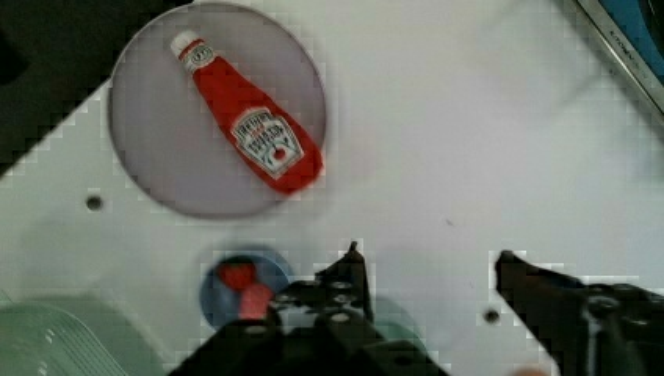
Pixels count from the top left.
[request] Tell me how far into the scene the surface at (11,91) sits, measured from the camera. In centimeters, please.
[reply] 119.1
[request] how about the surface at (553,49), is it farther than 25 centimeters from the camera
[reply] yes
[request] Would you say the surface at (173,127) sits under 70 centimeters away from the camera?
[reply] yes
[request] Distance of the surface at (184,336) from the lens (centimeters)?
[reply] 55.3
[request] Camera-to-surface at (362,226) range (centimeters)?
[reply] 55.6
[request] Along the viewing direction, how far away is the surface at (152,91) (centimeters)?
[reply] 55.8
